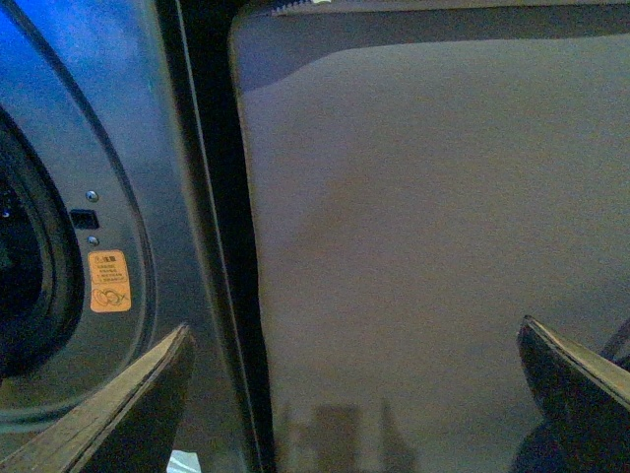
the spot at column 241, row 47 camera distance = 24.2 cm
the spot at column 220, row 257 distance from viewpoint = 31.9 cm
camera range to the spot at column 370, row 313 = 33.6 cm
